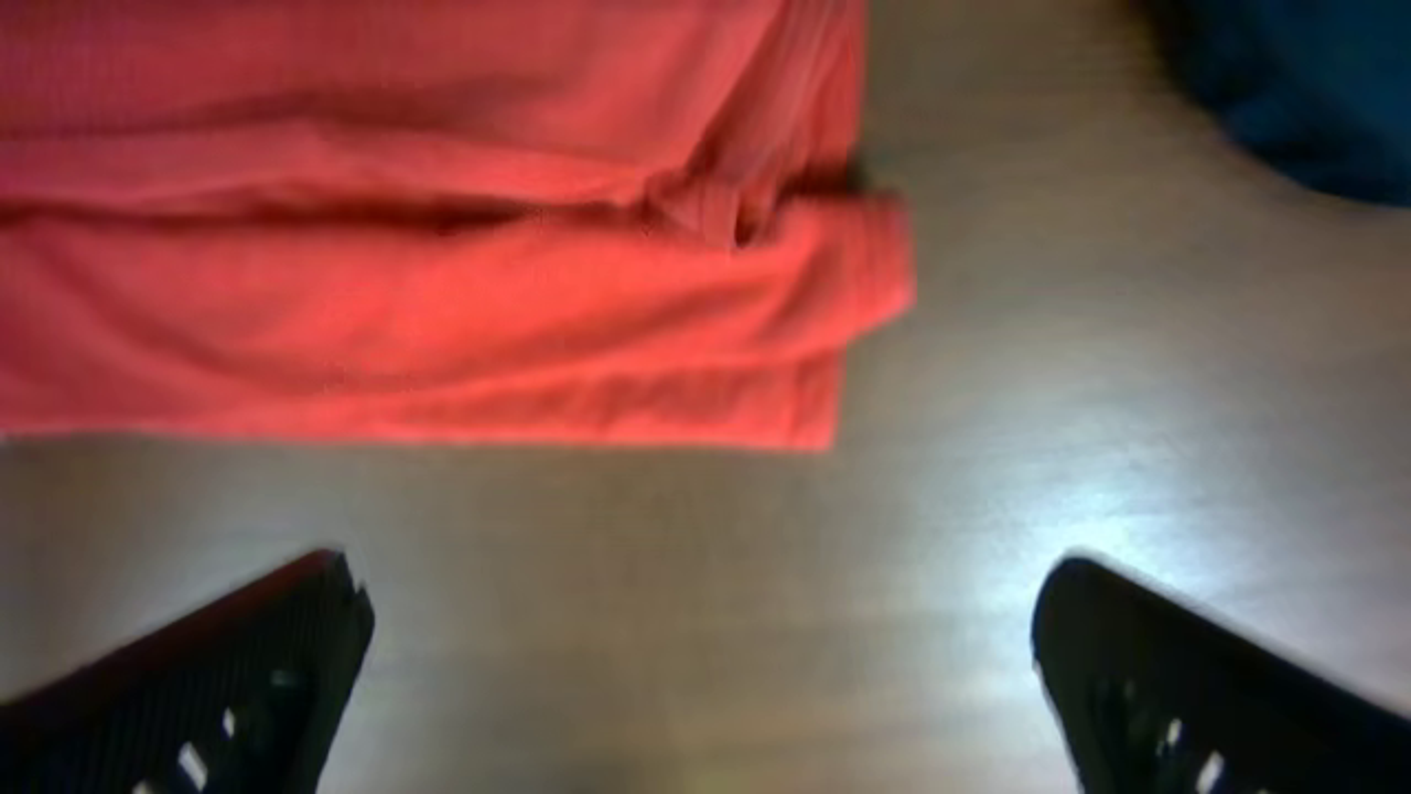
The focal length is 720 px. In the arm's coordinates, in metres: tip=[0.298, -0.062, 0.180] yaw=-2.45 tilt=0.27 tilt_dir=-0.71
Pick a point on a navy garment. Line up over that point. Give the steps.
Navy garment: at (1295, 65)
Where the gripper would land: (723, 410)
Gap right in the image ≈ 0.156 m
Gap up in the image ≈ 0.108 m
Image right, in the arm's axes = (cos(yaw), sin(yaw)) = (cos(-2.45), sin(-2.45)) = (-0.770, -0.638)
Image up, in the arm's axes = (-sin(yaw), cos(yaw)) = (0.638, -0.770)
Move = gap right × image right + gap up × image up = 0.156 × (-0.770, -0.638) + 0.108 × (0.638, -0.770) = (-0.051, -0.183) m
Target = tip + move = (0.298, -0.062) + (-0.051, -0.183) = (0.247, -0.245) m
Distance to move = √((-0.051)² + (-0.183)²) = 0.190 m
Already lined up (within 0.02 m)? 0.190 ≥ 0.02, so no
